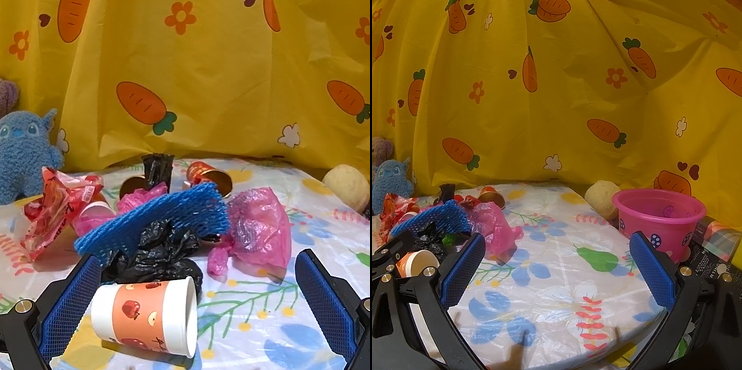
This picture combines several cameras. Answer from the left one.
Figure out whether the paper cup located at 146,315 or the yellow carrot curtain located at 222,49 is nearer the camera.
Should be the paper cup.

Where along the depth axis is the black bag located at 160,254, counting from the camera?
The camera is 23.4 centimetres from the black bag located at 160,254.

Not the pixel distance, the real one: how far is the black bag located at 160,254 from the spot at pixel 89,65?
It comes to 38.8 centimetres.

Depth estimate for the spot at pixel 100,309, please.
The camera is 17.3 centimetres from the spot at pixel 100,309.

What depth does the camera see the spot at pixel 220,78 at?
Estimated at 49.3 centimetres.

